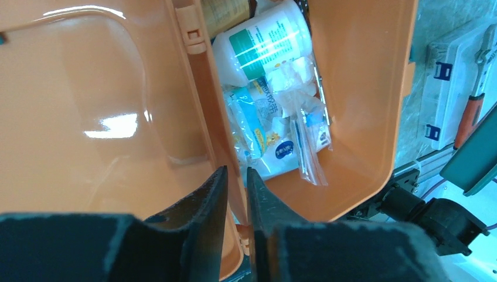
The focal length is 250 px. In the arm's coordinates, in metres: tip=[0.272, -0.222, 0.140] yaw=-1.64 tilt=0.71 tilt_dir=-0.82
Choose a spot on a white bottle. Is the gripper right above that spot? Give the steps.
White bottle: at (264, 49)
Where the gripper would land: (237, 172)
Error right in the picture ≈ 0.051 m
Error up in the picture ≈ 0.066 m
Picture right, in the arm's axes = (cos(yaw), sin(yaw)) = (cos(-1.64), sin(-1.64)) = (-0.069, -0.998)
Picture up, in the arm's axes = (-sin(yaw), cos(yaw)) = (0.998, -0.069)
Move = error right * picture right + error up * picture up = 0.051 * (-0.069, -0.998) + 0.066 * (0.998, -0.069) = (0.062, -0.055) m
Target = tip + move = (0.272, -0.222) + (0.062, -0.055) = (0.334, -0.277) m
Length of the move = sqrt(0.062^2 + (-0.055)^2) = 0.083 m
Lined up (within 0.02 m)? 0.083 >= 0.02, so no
